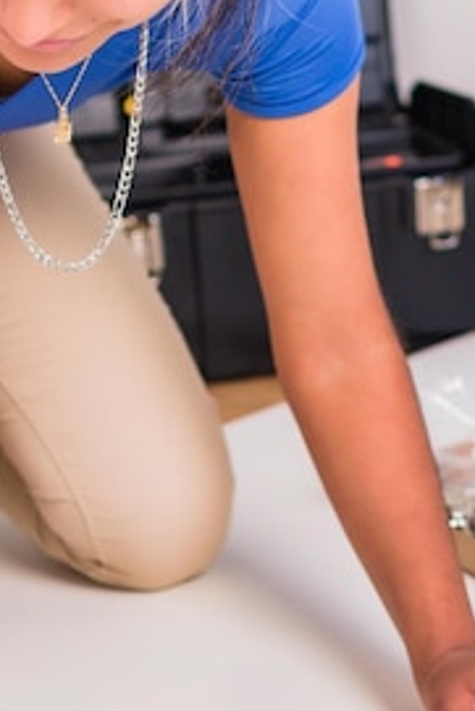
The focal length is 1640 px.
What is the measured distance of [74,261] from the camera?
1535mm

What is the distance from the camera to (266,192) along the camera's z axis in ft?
4.29

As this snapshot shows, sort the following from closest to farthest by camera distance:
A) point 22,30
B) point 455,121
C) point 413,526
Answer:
point 22,30
point 413,526
point 455,121

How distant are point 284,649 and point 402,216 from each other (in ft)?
3.54

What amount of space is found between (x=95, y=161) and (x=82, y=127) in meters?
0.11

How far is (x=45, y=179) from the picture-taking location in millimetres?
1555

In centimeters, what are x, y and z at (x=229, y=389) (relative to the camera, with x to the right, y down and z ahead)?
(-1, 5, 227)

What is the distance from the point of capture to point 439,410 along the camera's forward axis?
1982mm

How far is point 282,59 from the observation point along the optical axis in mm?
1257

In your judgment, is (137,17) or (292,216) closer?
(137,17)

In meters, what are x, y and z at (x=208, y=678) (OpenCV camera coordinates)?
(-0.02, 0.26, 1.31)

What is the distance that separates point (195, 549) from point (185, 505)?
45 millimetres

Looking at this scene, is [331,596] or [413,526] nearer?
[413,526]

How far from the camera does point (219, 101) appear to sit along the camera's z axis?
1371 mm

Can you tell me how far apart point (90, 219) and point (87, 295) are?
3.3 inches

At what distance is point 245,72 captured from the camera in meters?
1.25

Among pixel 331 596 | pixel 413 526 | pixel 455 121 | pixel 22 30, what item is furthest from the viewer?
pixel 455 121

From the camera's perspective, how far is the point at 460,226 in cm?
235

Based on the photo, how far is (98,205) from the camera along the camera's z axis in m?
1.59

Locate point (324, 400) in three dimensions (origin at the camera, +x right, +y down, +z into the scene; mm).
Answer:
(68, 35, 1290)

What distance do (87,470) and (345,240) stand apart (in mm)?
351

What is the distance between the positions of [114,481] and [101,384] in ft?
0.30

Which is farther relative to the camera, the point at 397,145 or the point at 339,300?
the point at 397,145
